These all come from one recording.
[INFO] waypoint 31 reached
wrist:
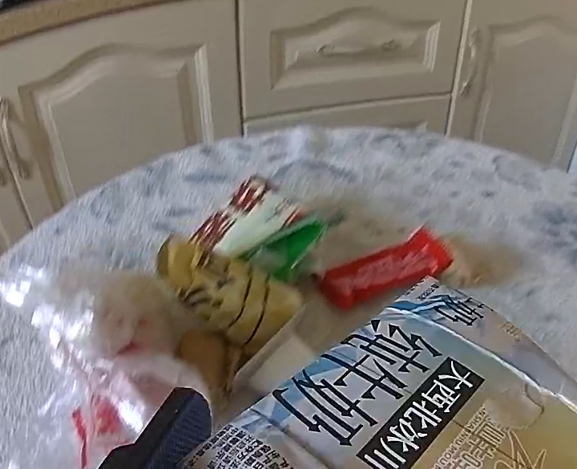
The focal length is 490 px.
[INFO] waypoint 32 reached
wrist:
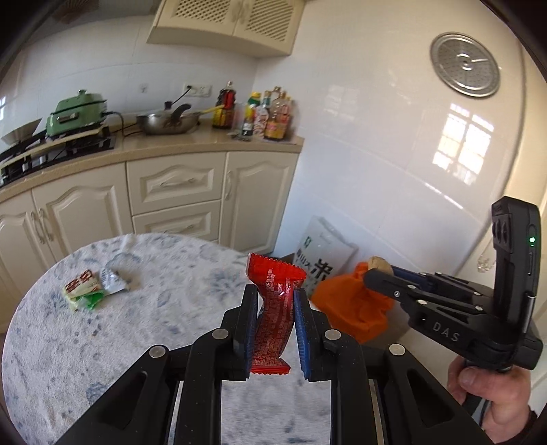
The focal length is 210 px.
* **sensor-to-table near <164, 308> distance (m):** 0.262
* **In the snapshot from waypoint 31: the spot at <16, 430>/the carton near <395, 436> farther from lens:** spot at <16, 430>
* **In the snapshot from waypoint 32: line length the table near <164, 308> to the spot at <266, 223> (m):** 0.976
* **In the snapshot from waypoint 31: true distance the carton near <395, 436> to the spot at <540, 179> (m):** 0.325
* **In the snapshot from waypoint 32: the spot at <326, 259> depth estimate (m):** 0.923
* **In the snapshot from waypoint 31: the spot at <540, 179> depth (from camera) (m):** 0.354
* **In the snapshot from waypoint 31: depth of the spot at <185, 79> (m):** 0.738
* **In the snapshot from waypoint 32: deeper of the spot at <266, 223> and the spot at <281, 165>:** spot at <266, 223>
